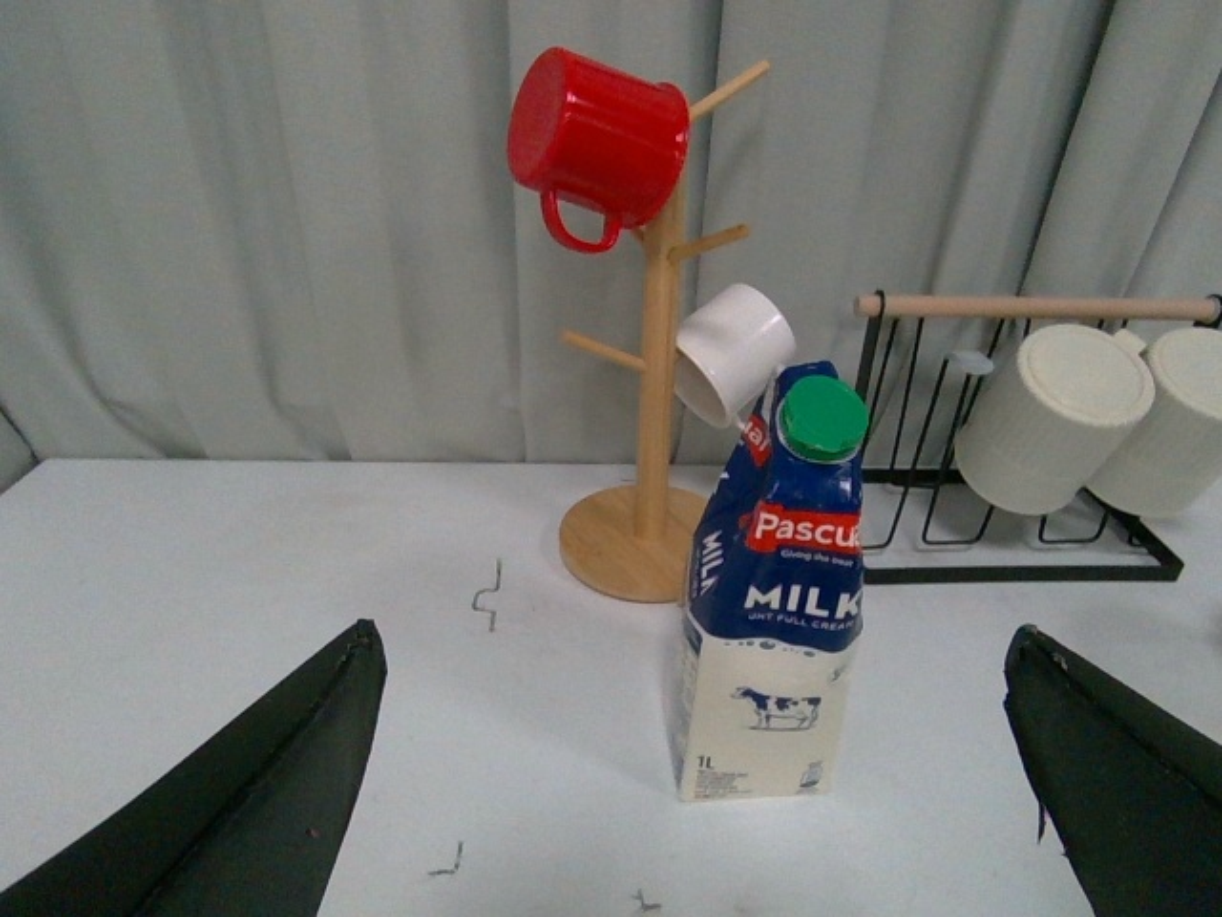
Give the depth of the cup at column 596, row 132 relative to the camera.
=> about 0.352 metres
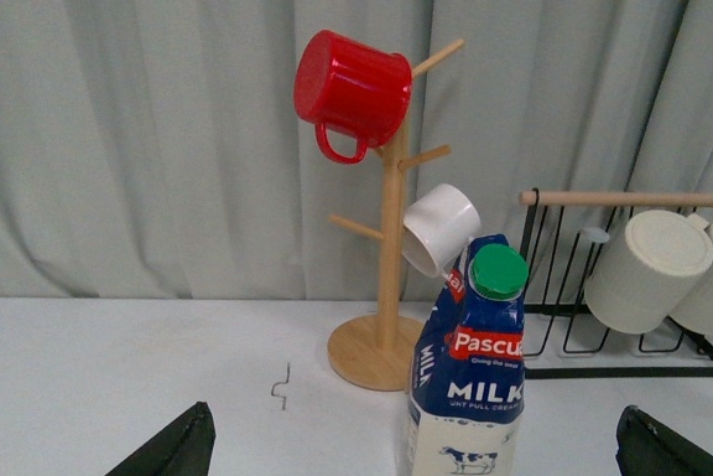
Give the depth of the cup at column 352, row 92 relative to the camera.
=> about 0.354 metres
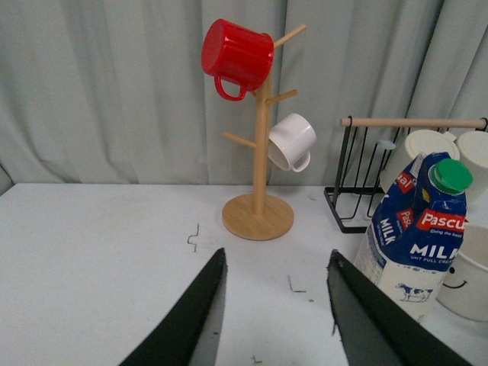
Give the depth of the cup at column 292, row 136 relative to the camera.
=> about 0.466 metres
